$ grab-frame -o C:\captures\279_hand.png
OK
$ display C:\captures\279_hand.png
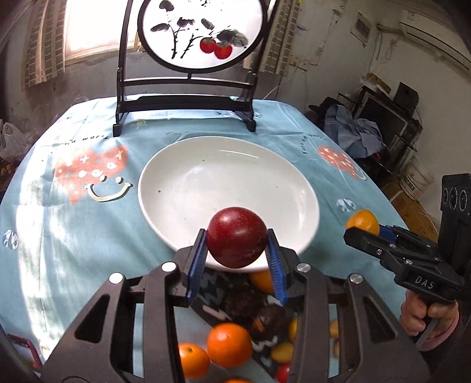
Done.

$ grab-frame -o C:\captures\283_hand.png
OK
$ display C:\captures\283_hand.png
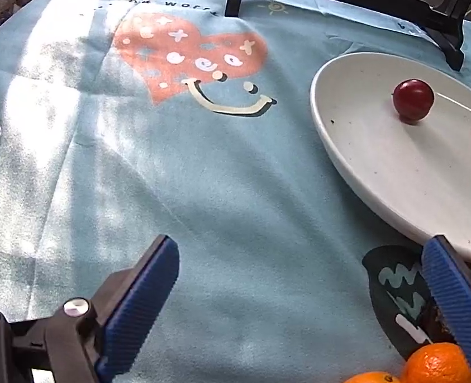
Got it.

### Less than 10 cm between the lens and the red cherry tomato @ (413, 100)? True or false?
false

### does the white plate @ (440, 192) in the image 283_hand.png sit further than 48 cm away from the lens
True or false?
false

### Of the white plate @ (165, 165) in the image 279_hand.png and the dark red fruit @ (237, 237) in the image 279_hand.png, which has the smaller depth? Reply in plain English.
The dark red fruit is closer.

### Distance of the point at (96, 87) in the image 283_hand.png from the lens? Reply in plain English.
Around 25.9 cm.

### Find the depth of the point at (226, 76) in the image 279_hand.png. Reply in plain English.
About 95.5 cm from the camera.

